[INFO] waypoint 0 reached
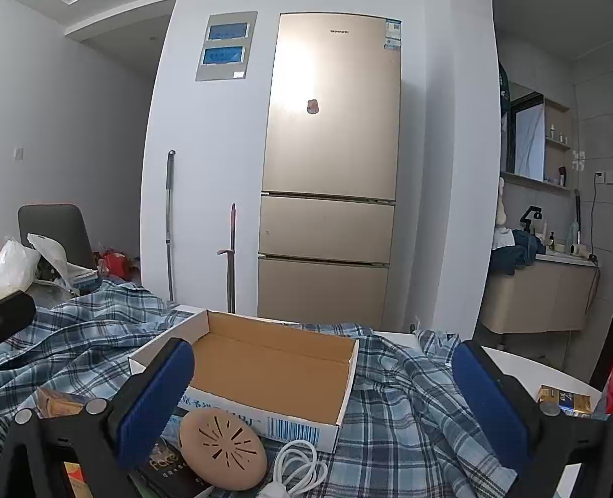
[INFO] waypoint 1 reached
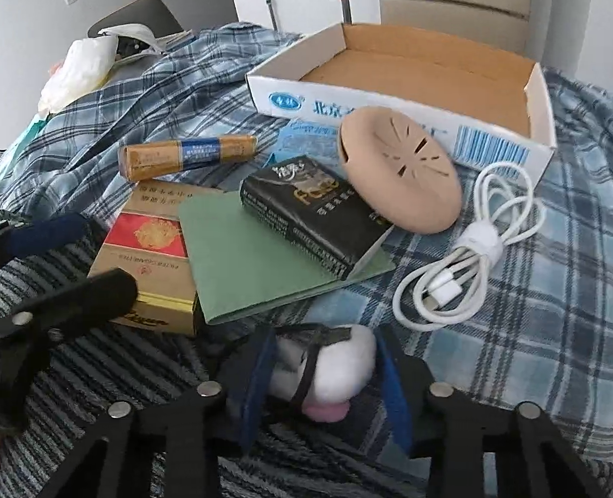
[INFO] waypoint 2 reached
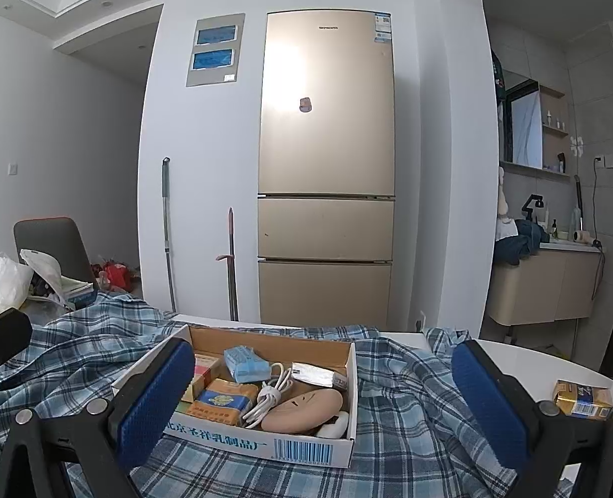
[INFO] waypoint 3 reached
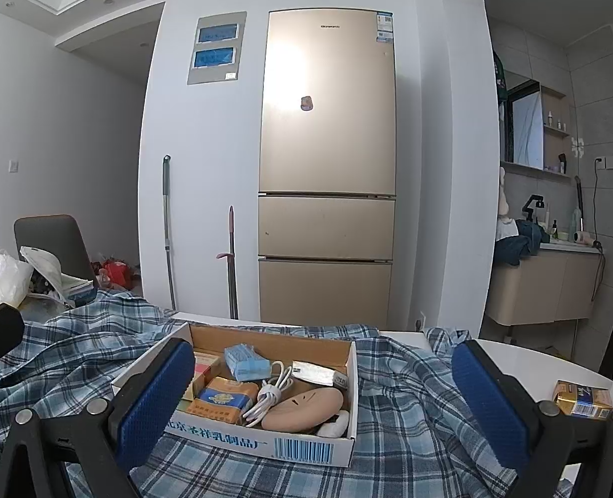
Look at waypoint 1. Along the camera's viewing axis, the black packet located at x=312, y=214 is 13 cm out.
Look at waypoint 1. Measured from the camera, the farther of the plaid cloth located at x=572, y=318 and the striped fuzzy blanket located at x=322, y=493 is the plaid cloth.
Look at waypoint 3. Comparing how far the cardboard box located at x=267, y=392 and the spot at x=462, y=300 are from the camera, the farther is the spot at x=462, y=300.
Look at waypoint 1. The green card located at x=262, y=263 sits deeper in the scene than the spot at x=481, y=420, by 7 cm.
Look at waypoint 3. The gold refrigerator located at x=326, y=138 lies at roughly 110 cm from the camera.
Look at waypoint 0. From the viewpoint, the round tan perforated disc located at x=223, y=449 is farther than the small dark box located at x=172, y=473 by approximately 4 cm.
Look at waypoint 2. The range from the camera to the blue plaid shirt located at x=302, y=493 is 19 cm.
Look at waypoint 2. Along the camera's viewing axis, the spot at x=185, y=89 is 159 cm out.
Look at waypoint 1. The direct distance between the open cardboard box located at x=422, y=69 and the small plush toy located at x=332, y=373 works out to 32 cm.
